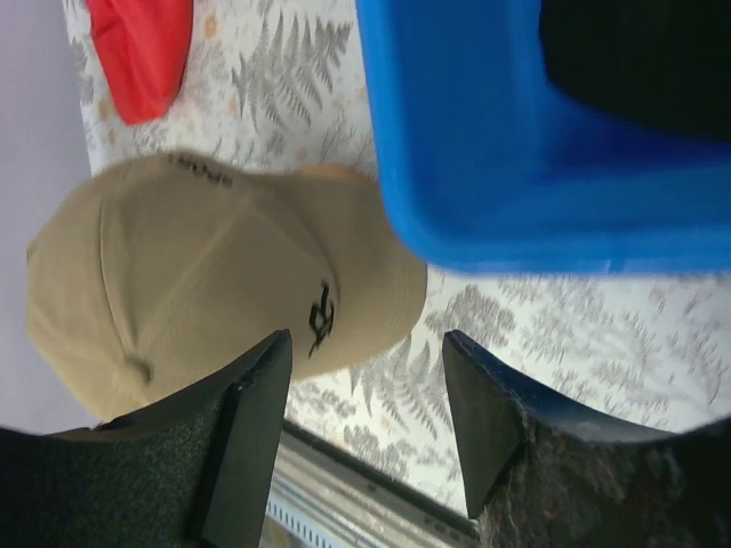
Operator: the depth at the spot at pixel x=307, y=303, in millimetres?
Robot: Maybe 274 millimetres.
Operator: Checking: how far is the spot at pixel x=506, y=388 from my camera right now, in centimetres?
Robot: About 9.0 centimetres from the camera.
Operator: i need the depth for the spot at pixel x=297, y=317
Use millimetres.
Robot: It's 267 millimetres away.
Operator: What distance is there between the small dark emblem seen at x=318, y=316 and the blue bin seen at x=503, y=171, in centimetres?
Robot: ~14.1 centimetres
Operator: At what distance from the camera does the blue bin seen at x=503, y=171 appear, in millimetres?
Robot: The blue bin seen at x=503, y=171 sits about 254 millimetres away.
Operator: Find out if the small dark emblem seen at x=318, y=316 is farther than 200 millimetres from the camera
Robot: yes
